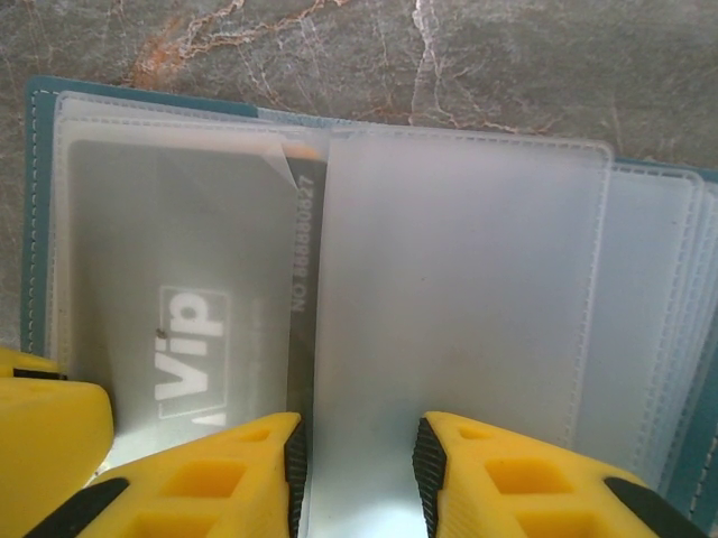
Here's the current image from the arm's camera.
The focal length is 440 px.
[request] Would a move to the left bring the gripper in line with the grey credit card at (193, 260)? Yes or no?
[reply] Yes.
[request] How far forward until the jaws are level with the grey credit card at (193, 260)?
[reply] 14 mm.
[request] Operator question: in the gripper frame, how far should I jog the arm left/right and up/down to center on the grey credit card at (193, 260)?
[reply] 36 mm left, 33 mm up.
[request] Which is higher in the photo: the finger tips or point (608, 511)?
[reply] The finger tips.
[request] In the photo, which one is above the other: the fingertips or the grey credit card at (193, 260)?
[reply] The grey credit card at (193, 260).
